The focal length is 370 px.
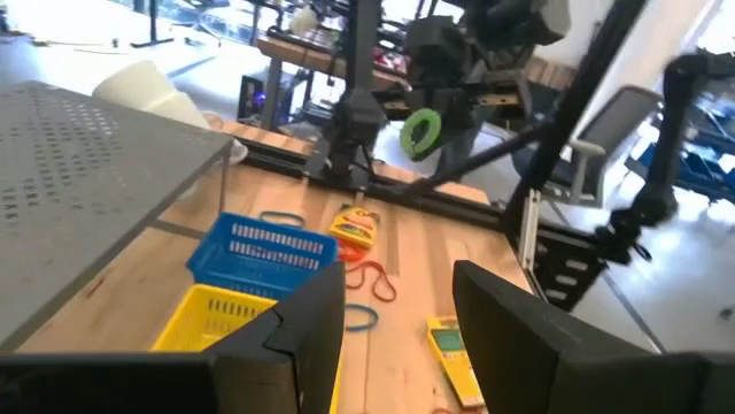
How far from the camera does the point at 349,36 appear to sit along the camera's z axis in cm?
65.3

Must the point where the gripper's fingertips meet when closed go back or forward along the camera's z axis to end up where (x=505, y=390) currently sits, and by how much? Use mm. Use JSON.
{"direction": "back", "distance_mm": 34}

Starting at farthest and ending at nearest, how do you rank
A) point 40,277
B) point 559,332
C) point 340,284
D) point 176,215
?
point 176,215 > point 40,277 > point 340,284 > point 559,332

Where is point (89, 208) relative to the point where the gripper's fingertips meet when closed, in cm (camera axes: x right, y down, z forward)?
(-21.3, -2.0, 15.7)

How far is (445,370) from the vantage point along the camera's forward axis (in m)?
0.421

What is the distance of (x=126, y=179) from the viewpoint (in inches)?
12.10

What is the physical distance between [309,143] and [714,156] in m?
4.579

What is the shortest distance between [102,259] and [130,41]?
14.343 feet

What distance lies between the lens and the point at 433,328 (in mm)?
465

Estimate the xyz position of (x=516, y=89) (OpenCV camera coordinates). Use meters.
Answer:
(0.142, -0.118, 0.360)

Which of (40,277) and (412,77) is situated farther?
(412,77)

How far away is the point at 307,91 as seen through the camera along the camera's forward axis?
2836mm

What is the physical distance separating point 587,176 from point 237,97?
2.873 meters

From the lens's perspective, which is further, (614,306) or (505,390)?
(614,306)

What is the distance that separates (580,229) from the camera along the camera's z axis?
83.2 cm

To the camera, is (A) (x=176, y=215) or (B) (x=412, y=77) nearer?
(B) (x=412, y=77)

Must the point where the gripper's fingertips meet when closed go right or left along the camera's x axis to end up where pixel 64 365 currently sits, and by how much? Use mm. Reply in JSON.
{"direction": "left", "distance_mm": 39}

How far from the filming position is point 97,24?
360.8cm

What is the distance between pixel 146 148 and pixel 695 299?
354.7 cm

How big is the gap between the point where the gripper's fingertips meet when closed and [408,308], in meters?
0.407

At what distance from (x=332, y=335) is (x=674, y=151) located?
831mm

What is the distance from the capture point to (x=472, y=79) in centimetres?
39.9

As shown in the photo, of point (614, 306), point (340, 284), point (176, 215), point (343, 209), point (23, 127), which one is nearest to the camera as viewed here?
point (340, 284)

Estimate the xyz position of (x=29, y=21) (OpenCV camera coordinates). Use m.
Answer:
(-2.964, -1.645, 3.214)

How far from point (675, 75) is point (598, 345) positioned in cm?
82.2

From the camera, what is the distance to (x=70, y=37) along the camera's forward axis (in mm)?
3217

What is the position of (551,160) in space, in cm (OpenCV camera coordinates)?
(33.1, -9.1, 67.4)
